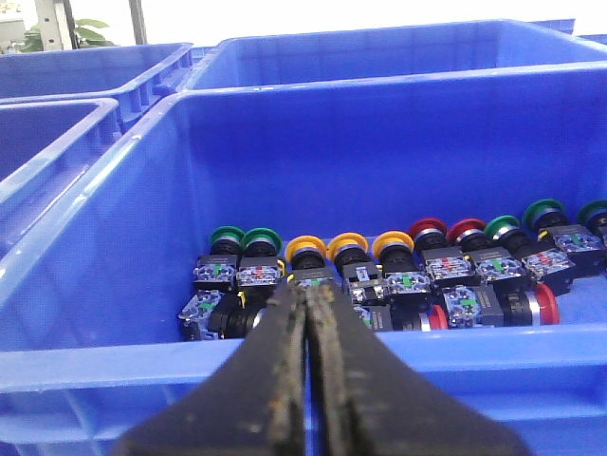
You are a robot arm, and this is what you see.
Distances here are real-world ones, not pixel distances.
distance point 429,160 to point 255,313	21.2 centimeters
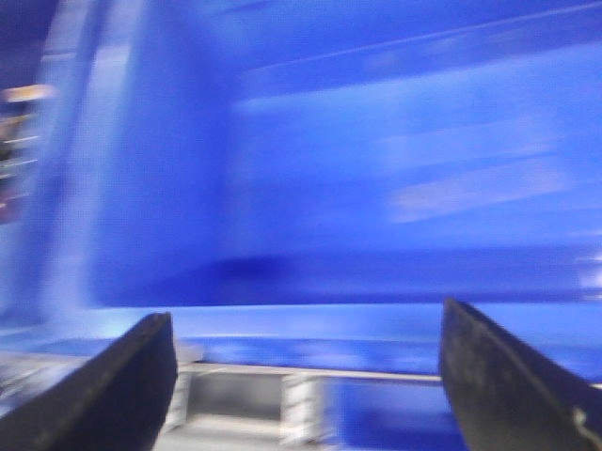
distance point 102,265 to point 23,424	22.1 centimeters
